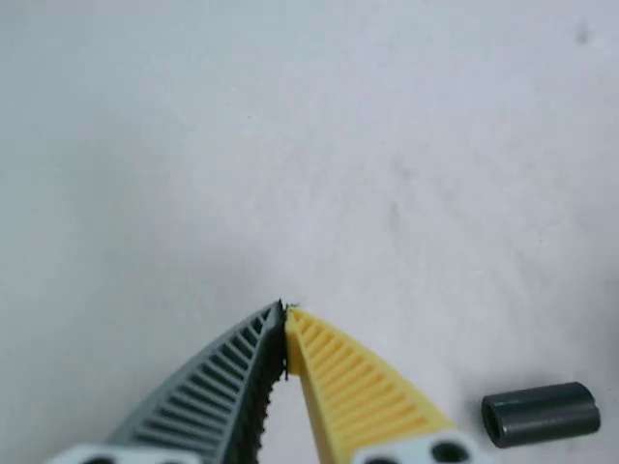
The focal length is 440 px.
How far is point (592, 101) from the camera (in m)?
0.22
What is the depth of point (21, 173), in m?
0.22
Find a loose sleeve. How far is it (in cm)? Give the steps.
Position in the image: (542, 415)
Edge pixels: (484, 424), (596, 405)
Span in the image = sqrt((596 - 484)^2 + (424 - 405)^2) = 114 px
Actual span ≈ 4.1 cm
Distance = focal length * actual span / span in the image = 440 * 4.1 / 114 = 15.8 cm
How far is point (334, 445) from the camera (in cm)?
8.2
